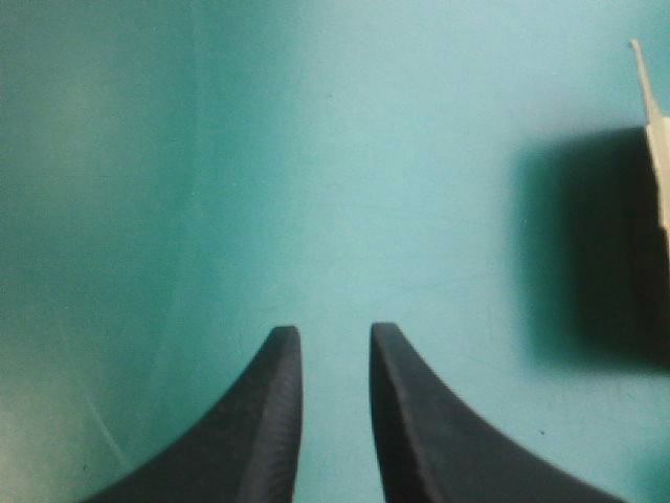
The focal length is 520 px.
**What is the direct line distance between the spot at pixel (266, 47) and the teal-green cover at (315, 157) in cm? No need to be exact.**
7

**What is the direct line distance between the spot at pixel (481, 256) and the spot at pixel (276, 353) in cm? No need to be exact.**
19

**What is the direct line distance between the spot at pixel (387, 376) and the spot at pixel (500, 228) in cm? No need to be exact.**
20

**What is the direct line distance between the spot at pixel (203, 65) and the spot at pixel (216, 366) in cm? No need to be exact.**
16

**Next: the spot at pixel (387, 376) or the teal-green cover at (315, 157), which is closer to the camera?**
spot at pixel (387, 376)

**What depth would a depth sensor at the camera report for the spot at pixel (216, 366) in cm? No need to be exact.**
23

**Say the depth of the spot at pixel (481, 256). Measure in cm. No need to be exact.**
27

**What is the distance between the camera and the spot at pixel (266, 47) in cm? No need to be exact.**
29

